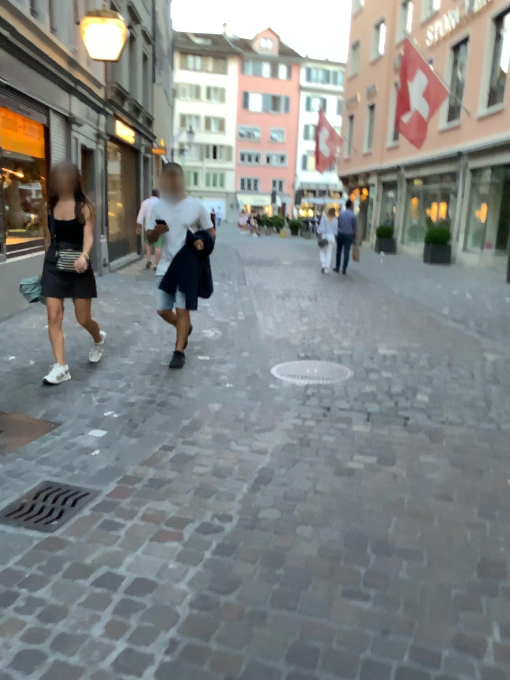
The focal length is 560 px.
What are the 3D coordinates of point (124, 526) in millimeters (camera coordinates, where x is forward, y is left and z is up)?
(2328, 537, -804)

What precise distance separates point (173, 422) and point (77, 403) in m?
0.73

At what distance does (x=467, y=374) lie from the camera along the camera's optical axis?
4.78 m

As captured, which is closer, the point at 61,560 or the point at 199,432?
the point at 61,560

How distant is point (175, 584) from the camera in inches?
77.2

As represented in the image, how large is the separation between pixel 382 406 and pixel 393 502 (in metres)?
1.44

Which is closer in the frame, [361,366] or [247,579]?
[247,579]

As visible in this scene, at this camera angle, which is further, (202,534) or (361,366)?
(361,366)

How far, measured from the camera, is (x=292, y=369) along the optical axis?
483 cm

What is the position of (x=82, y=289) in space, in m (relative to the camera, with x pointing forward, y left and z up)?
(4.36, 1.34, 0.33)

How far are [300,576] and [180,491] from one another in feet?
2.66

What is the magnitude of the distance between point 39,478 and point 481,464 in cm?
229

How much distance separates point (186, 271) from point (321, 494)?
2451 millimetres

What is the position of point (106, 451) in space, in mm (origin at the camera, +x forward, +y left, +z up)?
(3070, 810, -653)

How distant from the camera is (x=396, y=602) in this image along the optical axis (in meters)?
1.91

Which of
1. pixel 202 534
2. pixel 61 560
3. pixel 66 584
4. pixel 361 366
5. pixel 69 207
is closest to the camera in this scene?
pixel 66 584

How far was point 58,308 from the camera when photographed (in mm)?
4289

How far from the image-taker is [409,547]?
2232 mm

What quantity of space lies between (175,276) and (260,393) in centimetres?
123

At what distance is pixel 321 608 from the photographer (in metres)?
1.87

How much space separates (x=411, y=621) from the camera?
1.82 m

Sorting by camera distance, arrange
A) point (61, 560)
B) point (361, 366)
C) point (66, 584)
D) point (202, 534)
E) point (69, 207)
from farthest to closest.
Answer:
point (361, 366)
point (69, 207)
point (202, 534)
point (61, 560)
point (66, 584)

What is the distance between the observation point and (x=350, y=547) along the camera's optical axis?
221 cm
